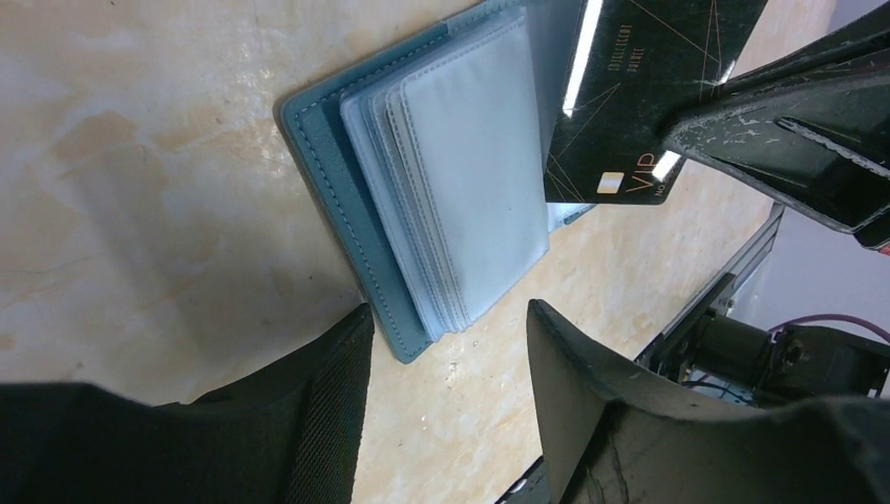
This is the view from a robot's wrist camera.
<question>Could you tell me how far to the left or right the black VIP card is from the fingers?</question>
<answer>6.6 cm to the right</answer>
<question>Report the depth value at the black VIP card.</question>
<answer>14.3 cm</answer>
